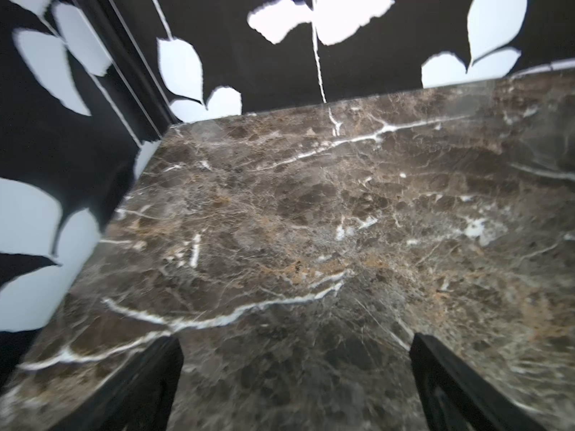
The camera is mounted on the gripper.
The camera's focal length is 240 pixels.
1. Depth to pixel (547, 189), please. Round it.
~21cm
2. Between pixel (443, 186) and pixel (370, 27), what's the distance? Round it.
~25cm
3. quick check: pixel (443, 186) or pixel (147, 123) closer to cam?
pixel (443, 186)
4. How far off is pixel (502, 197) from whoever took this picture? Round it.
~22cm
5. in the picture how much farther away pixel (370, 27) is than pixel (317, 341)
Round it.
~16cm
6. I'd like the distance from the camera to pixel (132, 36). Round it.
~37cm
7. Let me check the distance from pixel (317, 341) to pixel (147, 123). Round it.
~43cm
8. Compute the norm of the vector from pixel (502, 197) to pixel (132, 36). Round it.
~52cm
